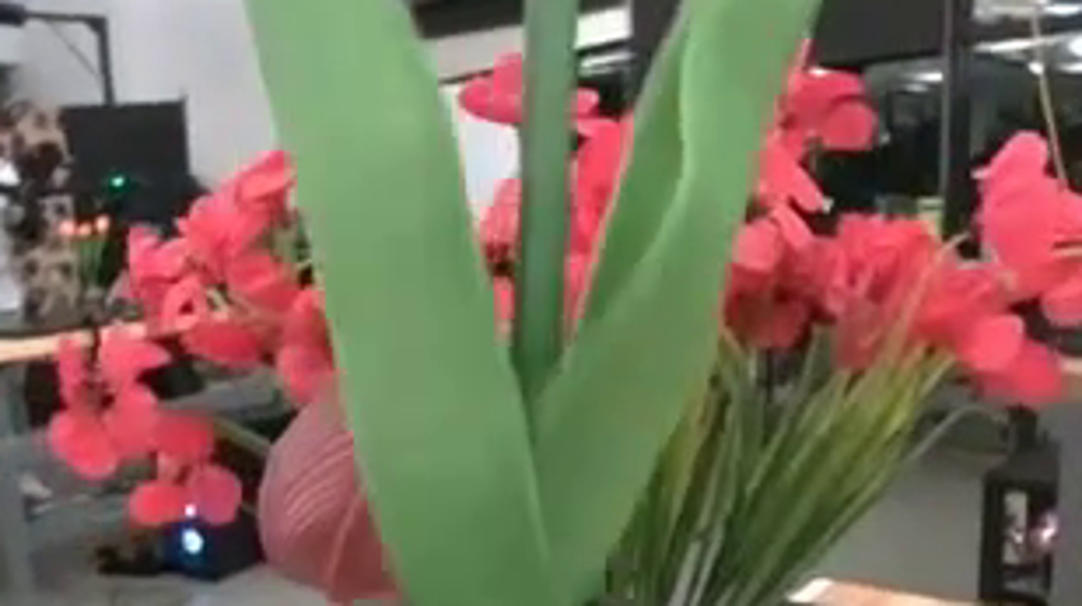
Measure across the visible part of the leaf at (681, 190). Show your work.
Physical size ≈ 1.1 cm
Opposite edges: (628, 172), (741, 211)
Size in pixels = √((741 − 628)² + (211 − 172)²) = 120 px
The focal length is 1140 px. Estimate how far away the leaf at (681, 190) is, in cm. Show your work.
Distance from the camera = focal length × physical size ÷ size in pixels = 1140 × 1.1 ÷ 120 = 10.4 cm
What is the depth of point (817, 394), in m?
0.304
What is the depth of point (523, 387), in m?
0.100
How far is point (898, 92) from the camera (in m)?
4.780
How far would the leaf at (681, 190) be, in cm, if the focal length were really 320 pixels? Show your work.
Distance from the camera = focal length × physical size ÷ size in pixels = 320 × 1.1 ÷ 120 = 2.9 cm
